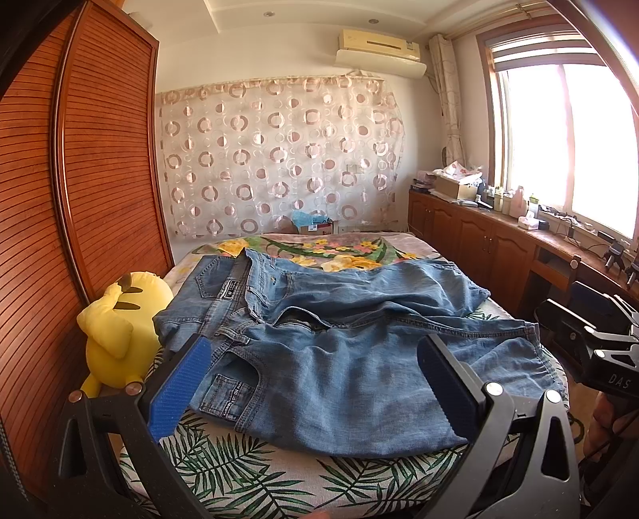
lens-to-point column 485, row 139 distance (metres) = 1.4
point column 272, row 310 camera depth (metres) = 0.4
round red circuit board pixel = Not in the image
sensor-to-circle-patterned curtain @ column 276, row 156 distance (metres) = 1.9
